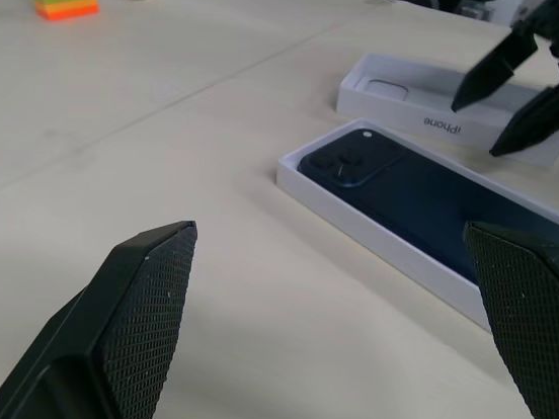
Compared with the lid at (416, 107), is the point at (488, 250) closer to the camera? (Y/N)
Y.
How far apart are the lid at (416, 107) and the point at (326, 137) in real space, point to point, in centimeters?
Approximately 9.5 cm.
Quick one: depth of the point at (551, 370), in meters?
Approximately 0.067 m.
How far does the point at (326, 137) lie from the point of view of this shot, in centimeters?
Approximately 26.0 cm.
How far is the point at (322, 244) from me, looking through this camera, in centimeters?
Approximately 21.9 cm.
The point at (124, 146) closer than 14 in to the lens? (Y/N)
Y.
